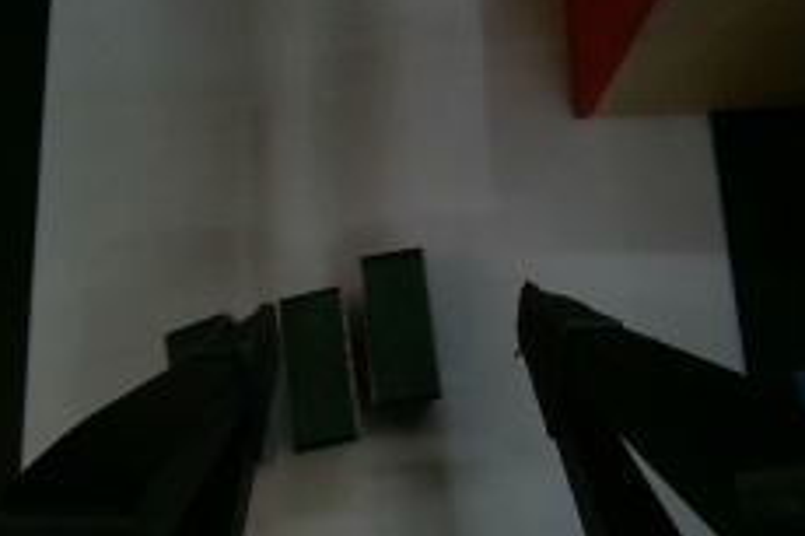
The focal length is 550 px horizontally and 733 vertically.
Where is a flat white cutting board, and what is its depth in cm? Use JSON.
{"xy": [173, 26], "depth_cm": 23.1}
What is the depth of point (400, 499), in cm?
19.9
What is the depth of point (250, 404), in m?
0.124
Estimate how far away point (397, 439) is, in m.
0.202
